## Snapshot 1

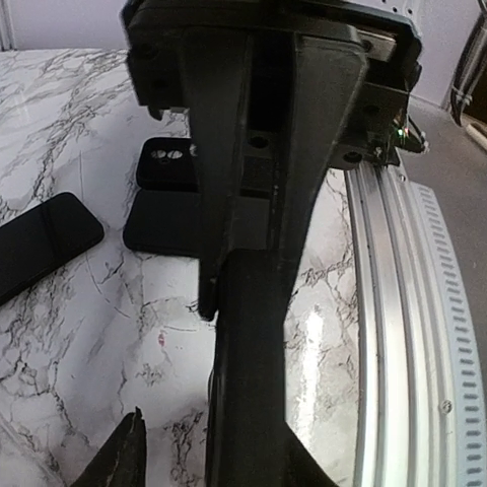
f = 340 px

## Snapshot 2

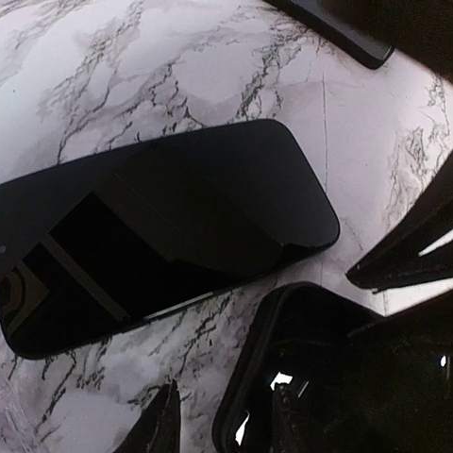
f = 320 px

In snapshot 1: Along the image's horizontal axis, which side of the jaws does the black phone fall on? Left.
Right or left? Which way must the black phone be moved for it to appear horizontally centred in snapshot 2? Right.
